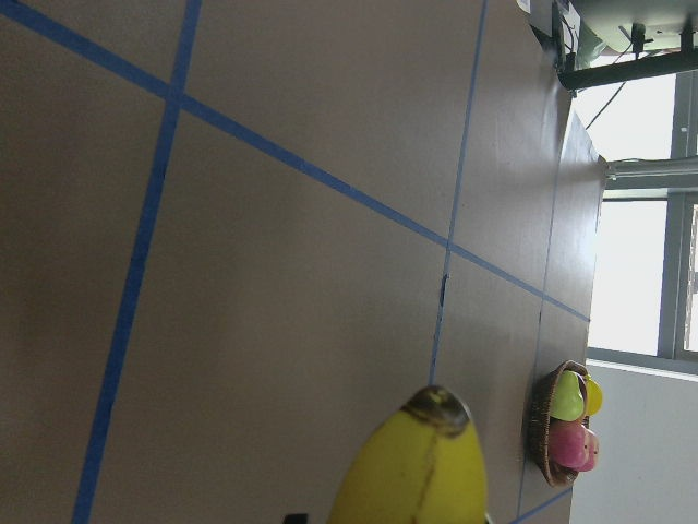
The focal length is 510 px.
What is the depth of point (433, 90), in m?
0.57
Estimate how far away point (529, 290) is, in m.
0.87
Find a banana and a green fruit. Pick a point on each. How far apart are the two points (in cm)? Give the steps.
Banana: at (418, 469), depth ≈ 12.1 cm
Green fruit: at (568, 401), depth ≈ 88.7 cm
Gap across the image ≈ 41.5 cm
Depth gap = 88.7 − 12.1 = 76.6 cm
Straight-line distance = √(gap across the image² + depth gap²) = √(41.5² + 76.6²) = 87.1 cm
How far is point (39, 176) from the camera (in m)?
0.26
